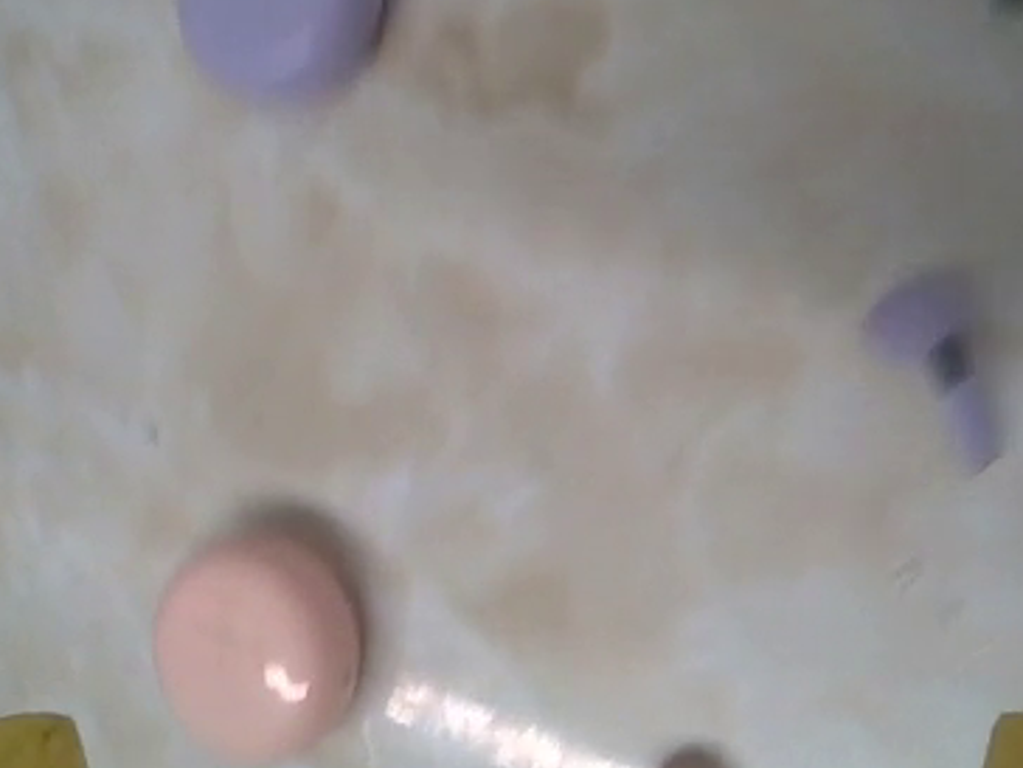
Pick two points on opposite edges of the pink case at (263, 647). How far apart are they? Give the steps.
Real span ~ 4.7 cm
Edges: (222, 542), (304, 748)
Apparent span = sqrt((304 - 222)**2 + (748 - 542)**2) = 222 px
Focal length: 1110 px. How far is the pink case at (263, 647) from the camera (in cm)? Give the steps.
Distance from the camera = focal length * real span / apparent span = 1110 * 4.7 / 222 = 23.5 cm
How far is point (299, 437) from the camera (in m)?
0.251
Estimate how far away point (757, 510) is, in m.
0.207
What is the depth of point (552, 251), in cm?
22.5
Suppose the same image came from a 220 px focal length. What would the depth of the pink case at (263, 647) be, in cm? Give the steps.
Distance from the camera = focal length * real span / apparent span = 220 * 4.7 / 222 = 4.7 cm
